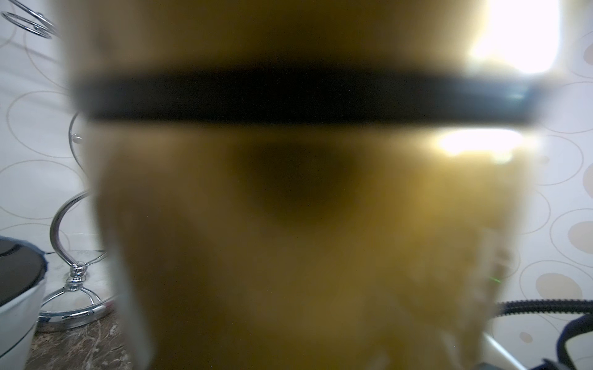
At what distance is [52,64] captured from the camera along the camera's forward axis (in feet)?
1.024

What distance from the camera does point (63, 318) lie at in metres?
0.280

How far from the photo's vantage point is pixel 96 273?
0.350 metres

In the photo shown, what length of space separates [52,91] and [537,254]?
935mm

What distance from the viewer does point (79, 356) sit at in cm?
26.4

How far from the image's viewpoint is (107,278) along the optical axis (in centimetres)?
35.3

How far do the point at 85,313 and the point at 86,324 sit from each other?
16 mm

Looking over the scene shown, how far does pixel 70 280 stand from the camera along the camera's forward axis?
31.9cm

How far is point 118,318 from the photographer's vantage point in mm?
323

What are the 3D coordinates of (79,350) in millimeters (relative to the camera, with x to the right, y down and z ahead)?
(-280, 202, 269)

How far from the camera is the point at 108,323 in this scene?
0.311m

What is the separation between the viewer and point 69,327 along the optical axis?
0.284 meters

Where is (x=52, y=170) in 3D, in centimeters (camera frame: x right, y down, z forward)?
(-42.4, -2.3, 36.1)

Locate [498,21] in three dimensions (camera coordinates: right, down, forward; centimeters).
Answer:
(13.0, -9.7, 13.1)
